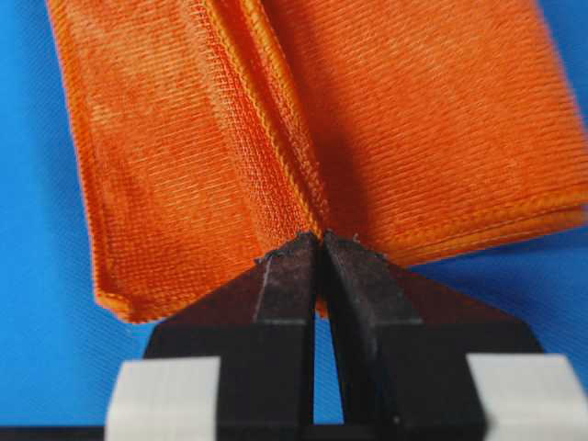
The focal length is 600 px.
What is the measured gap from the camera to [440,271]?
183mm

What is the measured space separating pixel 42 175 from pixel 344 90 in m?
0.102

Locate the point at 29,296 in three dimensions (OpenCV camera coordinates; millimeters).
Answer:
(-85, 22, 195)

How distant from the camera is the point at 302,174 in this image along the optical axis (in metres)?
0.169

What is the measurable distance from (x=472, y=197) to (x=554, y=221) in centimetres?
2.3

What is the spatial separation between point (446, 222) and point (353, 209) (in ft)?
0.089

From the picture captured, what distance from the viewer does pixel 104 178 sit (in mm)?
186

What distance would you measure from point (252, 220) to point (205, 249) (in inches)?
0.68

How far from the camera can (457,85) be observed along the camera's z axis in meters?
0.177

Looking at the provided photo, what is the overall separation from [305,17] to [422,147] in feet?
0.178

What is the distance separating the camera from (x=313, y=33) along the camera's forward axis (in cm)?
18.4

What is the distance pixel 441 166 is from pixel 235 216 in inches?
2.46

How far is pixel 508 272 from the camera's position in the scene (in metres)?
0.172

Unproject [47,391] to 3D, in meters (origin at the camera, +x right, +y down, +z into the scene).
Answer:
(-0.078, 0.052, 0.192)

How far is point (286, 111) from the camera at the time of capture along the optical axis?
17.1 centimetres

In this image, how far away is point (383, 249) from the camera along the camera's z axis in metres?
0.173

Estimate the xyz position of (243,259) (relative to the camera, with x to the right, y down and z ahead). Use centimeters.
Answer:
(-1.4, 0.9, 17.9)

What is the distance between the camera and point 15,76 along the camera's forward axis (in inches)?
7.86
